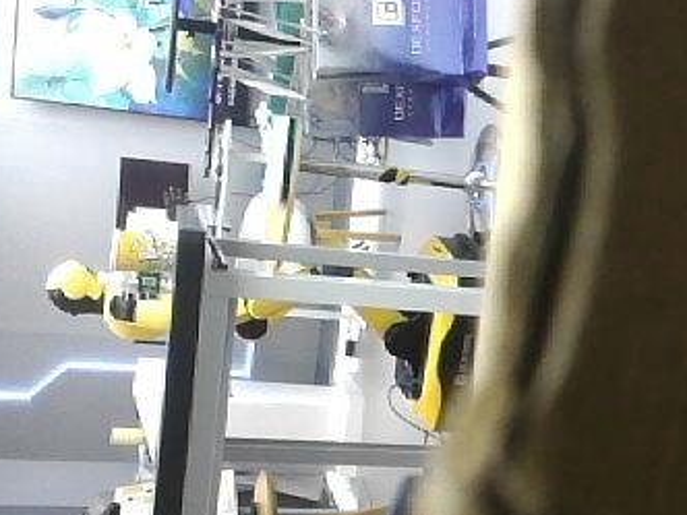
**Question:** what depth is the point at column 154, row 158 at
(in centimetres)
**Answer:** Maybe 653.7 cm.

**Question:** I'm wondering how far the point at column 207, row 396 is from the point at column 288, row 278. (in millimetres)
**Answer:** It's about 298 mm.

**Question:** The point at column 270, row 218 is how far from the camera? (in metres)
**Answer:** Close to 4.676 m.

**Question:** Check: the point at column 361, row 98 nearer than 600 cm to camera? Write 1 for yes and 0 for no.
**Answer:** 1

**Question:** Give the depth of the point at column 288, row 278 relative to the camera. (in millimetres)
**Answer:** Roughly 2182 mm from the viewpoint.

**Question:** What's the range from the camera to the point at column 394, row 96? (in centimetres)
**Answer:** I'd say 288.5 cm.

